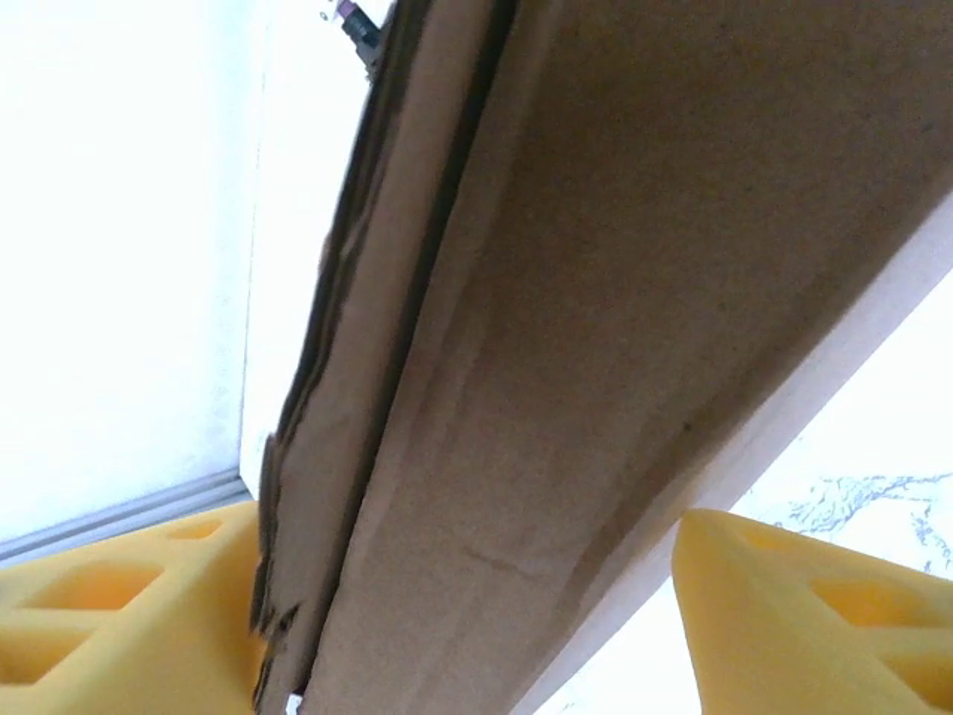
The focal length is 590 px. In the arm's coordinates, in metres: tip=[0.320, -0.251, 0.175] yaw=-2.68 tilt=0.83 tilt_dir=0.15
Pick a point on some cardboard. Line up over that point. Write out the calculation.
Cardboard: at (682, 201)
Spot straight below the gripper: (480, 536)
Error right in the picture ≈ 0.027 m
Error up in the picture ≈ 0.054 m
Picture right, in the arm's axes = (cos(yaw), sin(yaw)) = (cos(-2.68), sin(-2.68)) = (-0.895, -0.445)
Picture up, in the arm's axes = (-sin(yaw), cos(yaw)) = (0.445, -0.895)
Move = error right × picture right + error up × picture up = 0.027 × (-0.895, -0.445) + 0.054 × (0.445, -0.895) = (0.000, -0.060) m
New position = tip + move = (0.320, -0.251) + (0.000, -0.060) = (0.320, -0.311) m
Distance to move = √(0.000² + (-0.060)²) = 0.060 m
Lined up to begin with (within 0.02 m)? 0.060 ≥ 0.02, so no
